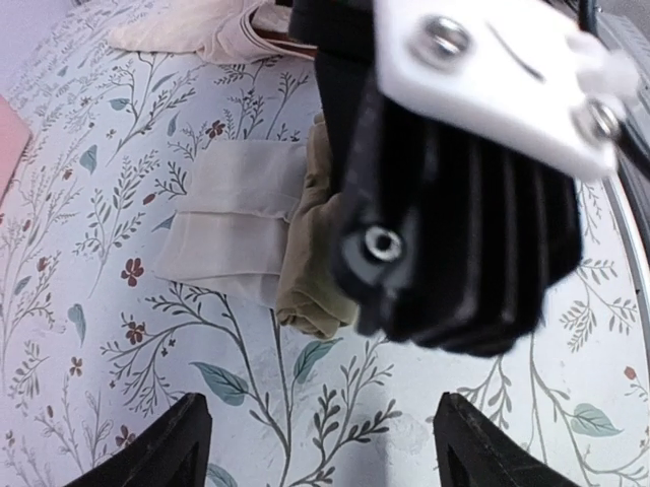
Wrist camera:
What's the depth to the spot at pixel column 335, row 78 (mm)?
95 mm
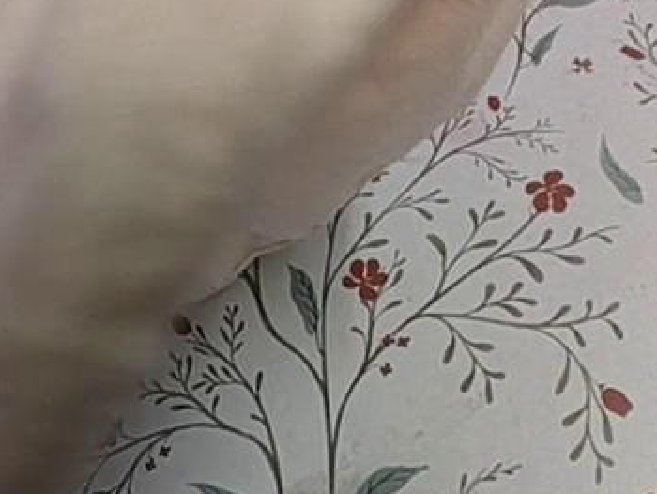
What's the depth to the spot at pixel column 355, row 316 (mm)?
209 mm
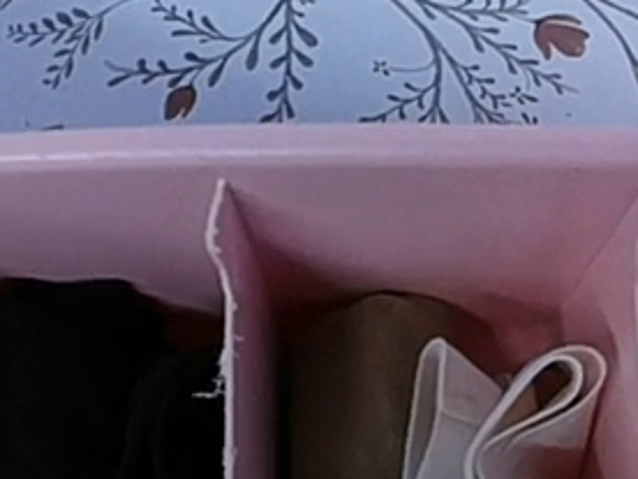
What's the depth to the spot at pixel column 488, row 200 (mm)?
106 mm
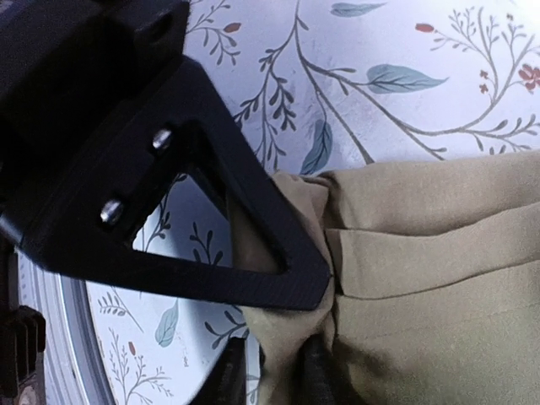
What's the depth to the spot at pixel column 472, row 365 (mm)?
63 mm
